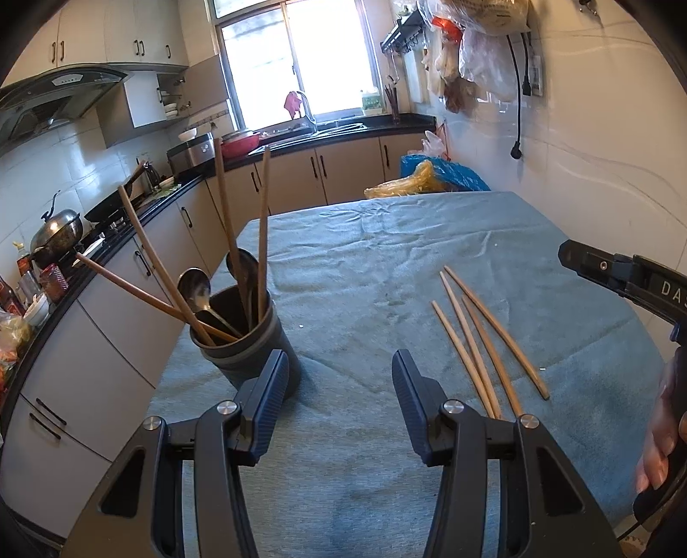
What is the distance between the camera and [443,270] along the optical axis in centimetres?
36.7

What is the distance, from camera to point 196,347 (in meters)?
0.316

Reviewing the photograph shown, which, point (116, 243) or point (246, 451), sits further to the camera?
point (116, 243)

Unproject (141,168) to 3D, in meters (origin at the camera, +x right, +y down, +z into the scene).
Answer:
(-0.908, -0.511, 0.857)

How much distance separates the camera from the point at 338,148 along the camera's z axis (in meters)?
1.365

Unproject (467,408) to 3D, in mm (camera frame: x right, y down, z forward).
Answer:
(40, 41, 71)

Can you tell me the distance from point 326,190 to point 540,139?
122.0cm

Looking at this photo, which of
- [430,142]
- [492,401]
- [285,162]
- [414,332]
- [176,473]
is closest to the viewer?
[176,473]

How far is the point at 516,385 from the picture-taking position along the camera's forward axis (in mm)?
207

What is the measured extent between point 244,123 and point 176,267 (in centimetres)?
138.6

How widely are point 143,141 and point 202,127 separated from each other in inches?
19.98

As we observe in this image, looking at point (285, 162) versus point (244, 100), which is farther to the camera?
point (244, 100)

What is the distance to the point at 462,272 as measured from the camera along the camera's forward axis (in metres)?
0.358

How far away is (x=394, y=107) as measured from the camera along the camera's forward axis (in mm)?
1574

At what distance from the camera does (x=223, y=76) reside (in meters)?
1.430

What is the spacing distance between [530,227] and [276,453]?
0.556m

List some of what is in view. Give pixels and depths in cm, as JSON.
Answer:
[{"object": "utensil cup", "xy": [248, 343], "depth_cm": 19.0}]

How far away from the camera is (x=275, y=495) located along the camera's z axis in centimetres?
16.2
